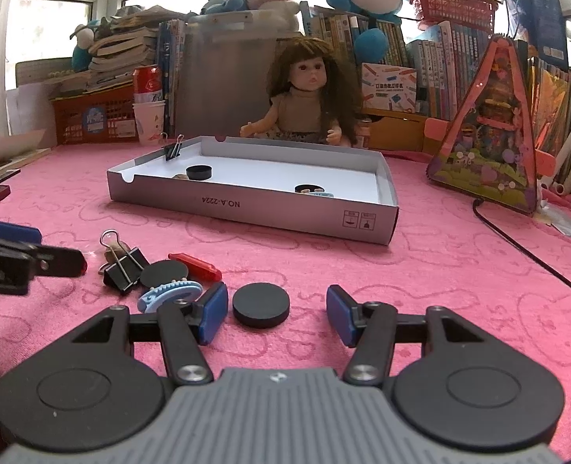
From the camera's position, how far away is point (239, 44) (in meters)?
0.547

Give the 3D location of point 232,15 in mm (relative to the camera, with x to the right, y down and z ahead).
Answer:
(-117, -484, 523)

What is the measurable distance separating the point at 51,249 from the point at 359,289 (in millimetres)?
200

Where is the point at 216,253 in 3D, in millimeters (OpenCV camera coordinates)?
(-52, 16, 220)

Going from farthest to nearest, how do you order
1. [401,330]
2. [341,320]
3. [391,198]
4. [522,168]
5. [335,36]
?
[335,36] → [522,168] → [391,198] → [341,320] → [401,330]

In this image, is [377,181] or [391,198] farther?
[377,181]

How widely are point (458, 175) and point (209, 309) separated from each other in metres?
0.407

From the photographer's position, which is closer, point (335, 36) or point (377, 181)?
point (377, 181)

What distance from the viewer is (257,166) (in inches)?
16.79

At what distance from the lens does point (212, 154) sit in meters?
0.477

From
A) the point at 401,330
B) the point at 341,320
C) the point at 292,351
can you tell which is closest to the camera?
the point at 401,330

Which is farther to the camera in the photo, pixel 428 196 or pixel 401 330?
pixel 428 196

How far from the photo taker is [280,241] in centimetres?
24.0

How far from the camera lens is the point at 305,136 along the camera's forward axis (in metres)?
0.518

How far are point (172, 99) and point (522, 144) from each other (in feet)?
2.277

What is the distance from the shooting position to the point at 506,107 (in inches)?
11.82

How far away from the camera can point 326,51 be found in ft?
1.429

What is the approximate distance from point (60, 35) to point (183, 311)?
105.4 cm

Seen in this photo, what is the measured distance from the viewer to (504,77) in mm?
279

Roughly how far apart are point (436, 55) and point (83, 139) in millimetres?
920

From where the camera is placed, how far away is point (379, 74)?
0.514 m

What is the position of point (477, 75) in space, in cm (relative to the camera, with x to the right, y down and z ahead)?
(26.8, -21.1, 29.9)
